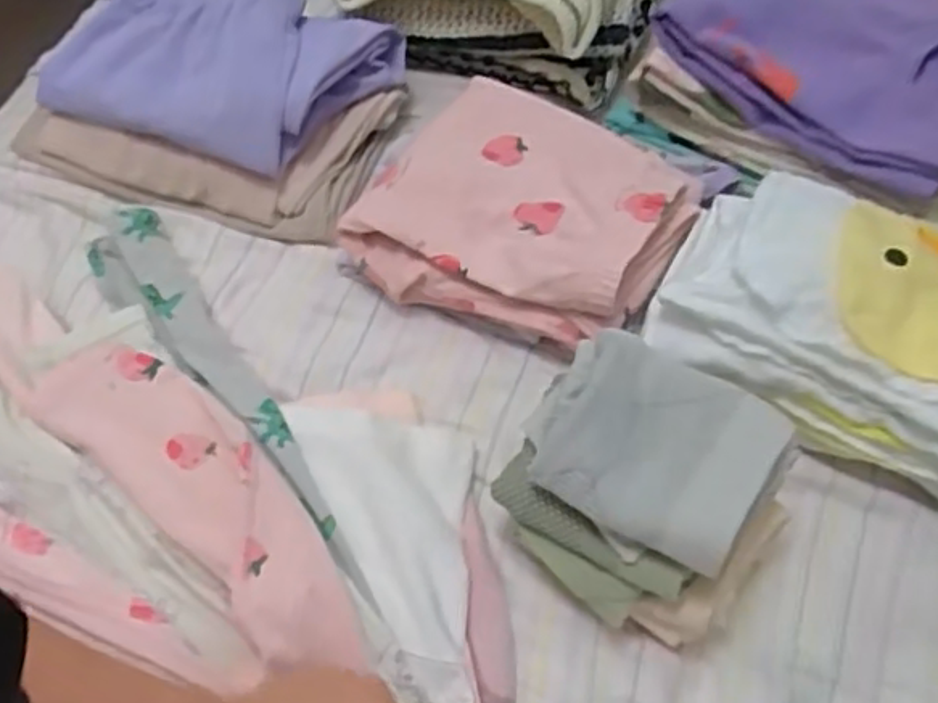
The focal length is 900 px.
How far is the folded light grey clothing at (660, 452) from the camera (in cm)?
42.2
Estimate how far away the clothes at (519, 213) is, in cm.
55.9
